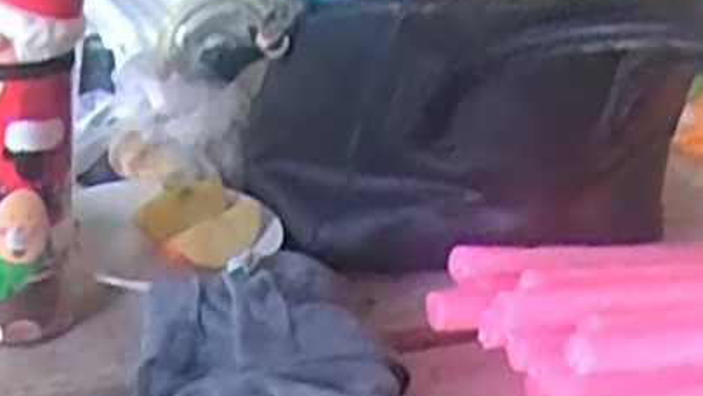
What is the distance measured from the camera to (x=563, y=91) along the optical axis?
0.667 meters

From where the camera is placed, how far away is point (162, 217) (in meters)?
0.733

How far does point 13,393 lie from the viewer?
58.0 cm

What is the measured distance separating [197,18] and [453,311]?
12.34 inches

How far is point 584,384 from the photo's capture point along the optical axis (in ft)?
1.863

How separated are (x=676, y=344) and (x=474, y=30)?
19.6 cm

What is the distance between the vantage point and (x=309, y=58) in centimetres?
69.8

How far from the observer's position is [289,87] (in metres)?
0.715

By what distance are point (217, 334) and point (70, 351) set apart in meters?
0.083

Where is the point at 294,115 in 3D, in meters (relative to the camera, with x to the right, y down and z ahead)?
(-0.037, -0.053, 0.730)

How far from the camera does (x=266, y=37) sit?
27.15 inches

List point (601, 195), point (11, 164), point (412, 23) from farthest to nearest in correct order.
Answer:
point (601, 195), point (412, 23), point (11, 164)

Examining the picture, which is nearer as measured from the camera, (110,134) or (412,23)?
(412,23)

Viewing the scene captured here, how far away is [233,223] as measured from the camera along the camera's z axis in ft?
2.334

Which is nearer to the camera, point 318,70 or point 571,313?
point 571,313

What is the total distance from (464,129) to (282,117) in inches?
4.89

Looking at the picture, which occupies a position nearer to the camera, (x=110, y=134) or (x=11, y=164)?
(x=11, y=164)

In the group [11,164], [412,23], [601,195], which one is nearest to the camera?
[11,164]

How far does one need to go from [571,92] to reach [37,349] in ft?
1.108

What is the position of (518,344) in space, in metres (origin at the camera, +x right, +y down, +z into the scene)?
(0.086, 0.076, 0.603)

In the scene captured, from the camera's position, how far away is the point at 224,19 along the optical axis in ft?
2.706

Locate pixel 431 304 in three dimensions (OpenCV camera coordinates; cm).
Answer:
(4.5, 6.0, 65.0)

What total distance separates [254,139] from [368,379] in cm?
22.6
